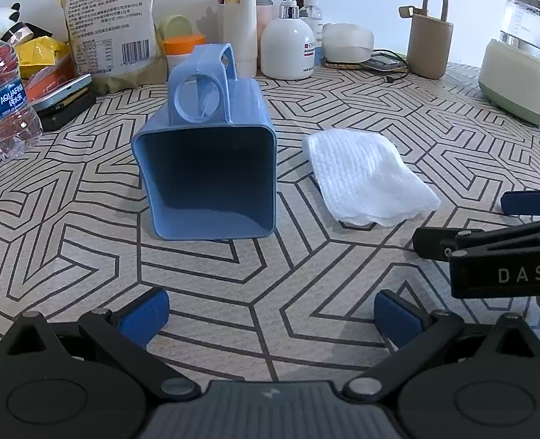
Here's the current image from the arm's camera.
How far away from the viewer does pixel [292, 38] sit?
approximately 356 millimeters
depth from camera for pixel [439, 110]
approximately 344 millimeters
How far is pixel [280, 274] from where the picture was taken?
approximately 164 millimeters
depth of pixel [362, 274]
approximately 163 millimeters
